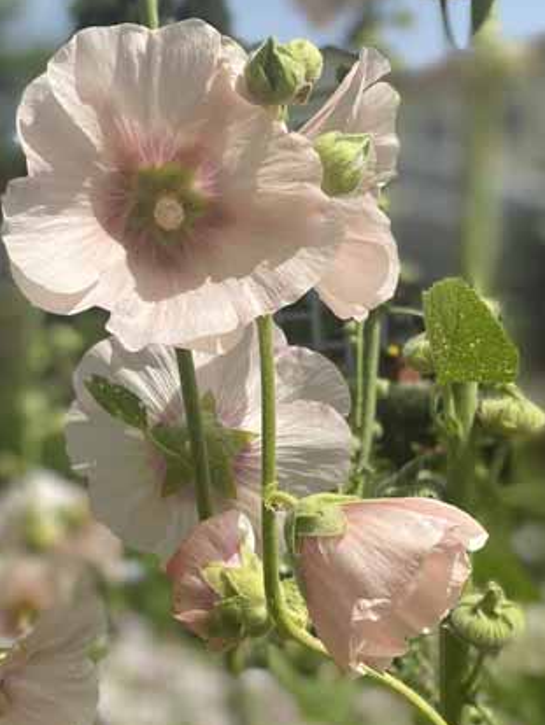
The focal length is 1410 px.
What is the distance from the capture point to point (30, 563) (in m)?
1.01

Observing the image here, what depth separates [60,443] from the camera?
0.53m

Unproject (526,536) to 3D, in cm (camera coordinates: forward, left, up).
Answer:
(63, -11, -8)

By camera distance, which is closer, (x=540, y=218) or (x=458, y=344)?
(x=458, y=344)

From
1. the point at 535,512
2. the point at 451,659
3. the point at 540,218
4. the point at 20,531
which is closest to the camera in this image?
the point at 451,659

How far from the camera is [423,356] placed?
0.35 meters

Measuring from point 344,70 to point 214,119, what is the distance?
0.08 metres

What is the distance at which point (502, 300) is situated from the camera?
1.41 feet

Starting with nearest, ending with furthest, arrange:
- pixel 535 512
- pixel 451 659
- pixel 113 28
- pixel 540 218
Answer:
pixel 113 28, pixel 451 659, pixel 535 512, pixel 540 218

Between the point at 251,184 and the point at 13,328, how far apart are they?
1236mm

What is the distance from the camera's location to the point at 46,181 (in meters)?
0.30

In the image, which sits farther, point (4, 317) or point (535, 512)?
point (4, 317)

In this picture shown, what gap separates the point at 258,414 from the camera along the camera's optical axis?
36 centimetres

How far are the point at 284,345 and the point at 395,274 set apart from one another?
0.05 metres

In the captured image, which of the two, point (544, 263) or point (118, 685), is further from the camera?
point (544, 263)

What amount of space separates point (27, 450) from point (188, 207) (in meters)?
0.81

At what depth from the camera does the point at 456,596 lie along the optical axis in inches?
12.0

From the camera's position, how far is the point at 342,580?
0.29 meters

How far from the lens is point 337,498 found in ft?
0.99

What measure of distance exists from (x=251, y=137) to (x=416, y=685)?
0.22m

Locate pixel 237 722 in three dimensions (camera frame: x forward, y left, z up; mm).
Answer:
(631, 16, -161)

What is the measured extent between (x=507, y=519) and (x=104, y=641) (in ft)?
0.49

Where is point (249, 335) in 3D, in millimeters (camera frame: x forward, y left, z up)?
(344, 6, 7)
